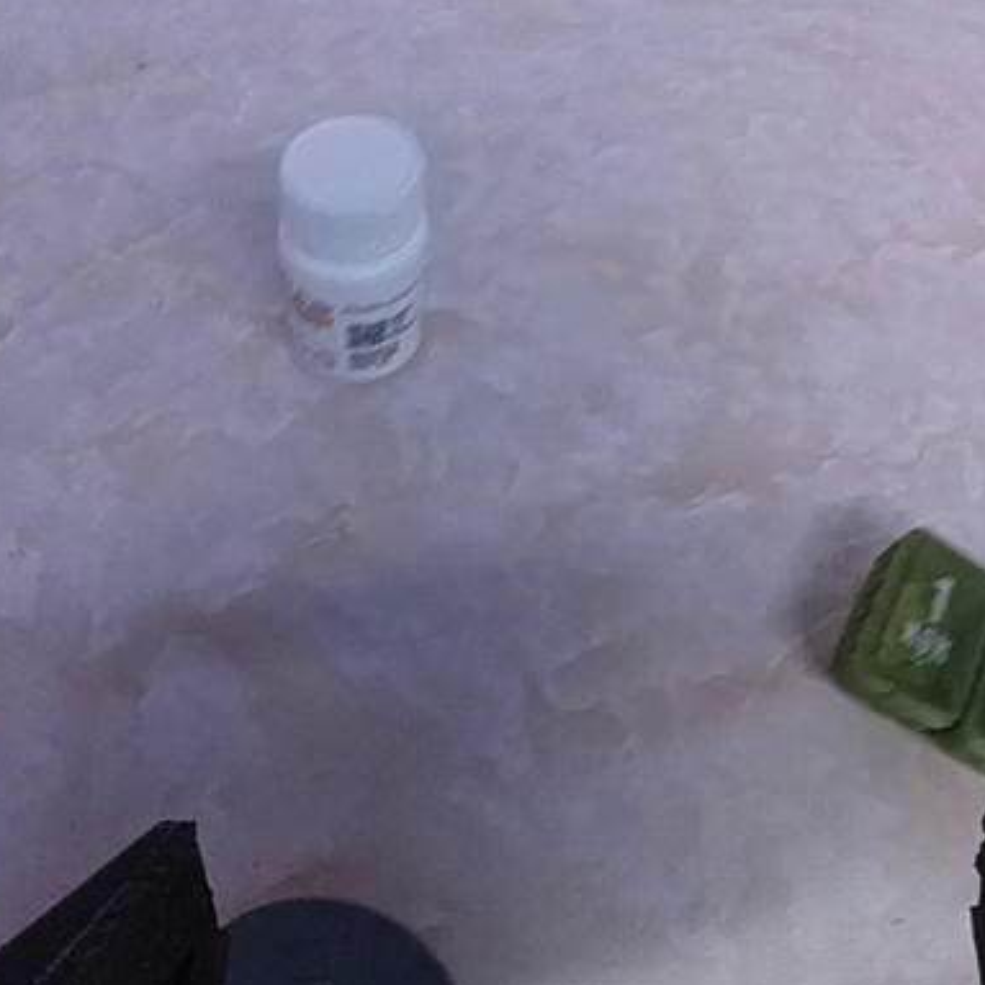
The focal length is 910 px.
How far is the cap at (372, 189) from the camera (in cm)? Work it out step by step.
Real size ≈ 2.8 cm
Opposite edges: (281, 189), (423, 189)
Apparent size = 423 − 281 = 142 px
Distance = focal length × real size / apparent size = 910 × 2.8 / 142 = 17.9 cm
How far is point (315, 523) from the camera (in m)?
0.194
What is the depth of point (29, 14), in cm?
26.4
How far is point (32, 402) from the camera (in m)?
0.193
